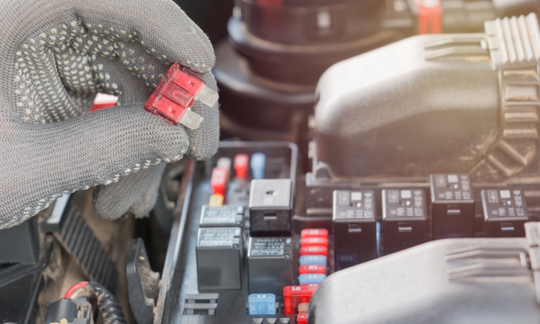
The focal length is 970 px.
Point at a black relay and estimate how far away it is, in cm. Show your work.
Pixel: (353, 228)
Edges: (353, 265), (355, 190)
Apparent span = sqrt((355 - 353)^2 + (265 - 190)^2) = 75 px
Real span ≈ 3.0 cm
Depth = focal length * real span / apparent span = 970 * 3.0 / 75 = 38.8 cm
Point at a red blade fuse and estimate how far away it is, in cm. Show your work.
Pixel: (180, 96)
Edges: (146, 110), (207, 86)
Apparent span = sqrt((207 - 146)^2 + (110 - 86)^2) = 66 px
Real span ≈ 2.4 cm
Depth = focal length * real span / apparent span = 970 * 2.4 / 66 = 35.3 cm
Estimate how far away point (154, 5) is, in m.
0.345
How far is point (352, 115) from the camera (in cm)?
40.3
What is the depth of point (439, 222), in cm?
38.6
